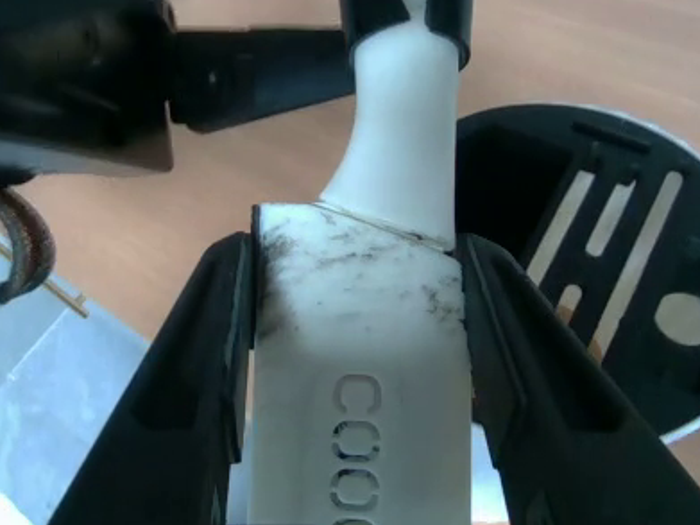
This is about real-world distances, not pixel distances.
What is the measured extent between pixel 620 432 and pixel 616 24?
0.597 metres

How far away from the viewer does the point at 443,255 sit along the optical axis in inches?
5.00

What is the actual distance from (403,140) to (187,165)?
17.65 inches

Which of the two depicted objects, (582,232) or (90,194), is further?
(90,194)

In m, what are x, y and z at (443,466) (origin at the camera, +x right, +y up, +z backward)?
(0.019, -0.042, -0.120)

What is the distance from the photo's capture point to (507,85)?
1.812 ft

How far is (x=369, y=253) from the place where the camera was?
0.412ft

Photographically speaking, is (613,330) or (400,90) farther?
(613,330)

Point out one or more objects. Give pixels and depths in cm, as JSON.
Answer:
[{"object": "cream utensil", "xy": [358, 430], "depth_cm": 11.9}]

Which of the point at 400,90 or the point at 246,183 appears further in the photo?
the point at 246,183

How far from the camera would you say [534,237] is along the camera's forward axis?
235 millimetres

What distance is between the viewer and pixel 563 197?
23.9 cm

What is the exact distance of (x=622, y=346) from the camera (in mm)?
211

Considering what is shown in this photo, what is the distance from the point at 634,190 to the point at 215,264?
0.185 meters

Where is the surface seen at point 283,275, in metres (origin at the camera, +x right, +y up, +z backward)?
(-0.014, -0.003, -0.124)

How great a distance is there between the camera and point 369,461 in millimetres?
119

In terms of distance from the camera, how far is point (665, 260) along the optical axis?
223 millimetres

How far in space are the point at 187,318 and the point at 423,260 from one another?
5.1cm
